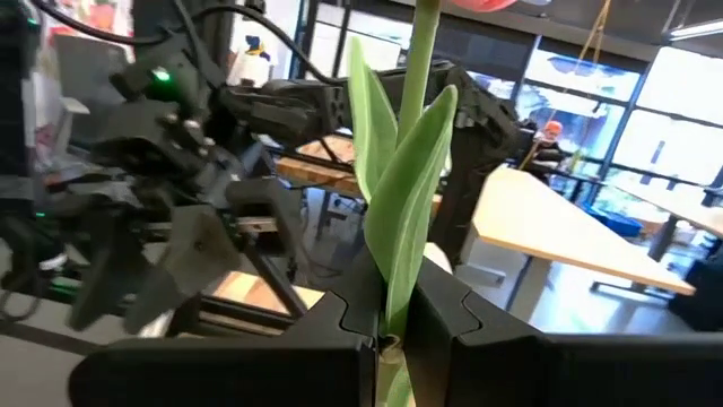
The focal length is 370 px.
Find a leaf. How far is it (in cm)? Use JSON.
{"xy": [400, 208], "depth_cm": 8.1}
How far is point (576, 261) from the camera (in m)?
1.259
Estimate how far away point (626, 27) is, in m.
4.190
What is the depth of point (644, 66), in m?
4.298
